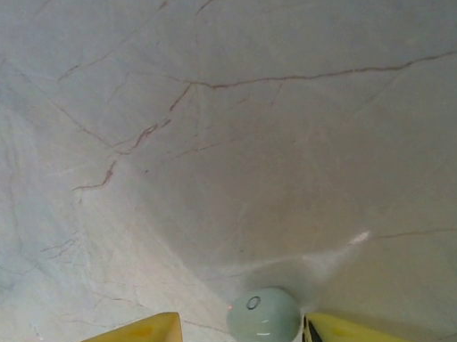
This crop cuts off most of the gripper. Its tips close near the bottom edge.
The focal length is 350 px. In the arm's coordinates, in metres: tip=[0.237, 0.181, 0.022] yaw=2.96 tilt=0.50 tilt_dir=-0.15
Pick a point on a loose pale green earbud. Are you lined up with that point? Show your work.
Loose pale green earbud: pixel (262, 315)
Where the gripper would land: (244, 327)
Error right in the picture ≈ 0.004 m
Error up in the picture ≈ 0.005 m
Picture right, in the arm's axes = (cos(yaw), sin(yaw)) = (cos(2.96), sin(2.96)) = (-0.984, 0.181)
Picture up, in the arm's axes = (-sin(yaw), cos(yaw)) = (-0.181, -0.984)
Move = error right · picture right + error up · picture up = 0.004 · (-0.984, 0.181) + 0.005 · (-0.181, -0.984) = (-0.005, -0.004) m
New position = tip + move = (0.237, 0.181) + (-0.005, -0.004) = (0.232, 0.177) m
Length of the move = √((-0.005)² + (-0.004)²) = 0.006 m
Lined up (within 0.02 m)? 0.006 < 0.02, so yes
